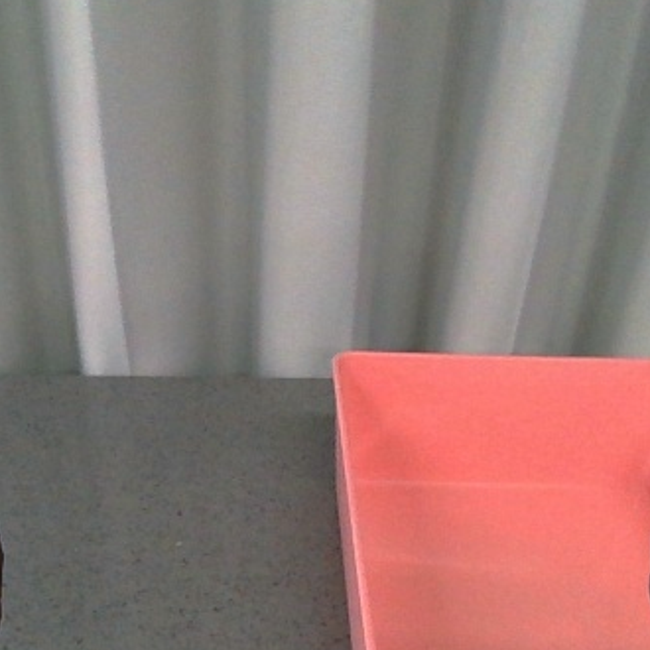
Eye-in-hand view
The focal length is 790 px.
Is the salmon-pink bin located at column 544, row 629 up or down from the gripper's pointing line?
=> Down.
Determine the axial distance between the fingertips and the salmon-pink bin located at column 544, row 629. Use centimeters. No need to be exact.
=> 24 cm.
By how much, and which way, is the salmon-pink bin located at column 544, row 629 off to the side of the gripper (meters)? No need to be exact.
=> Right 0.16 m.
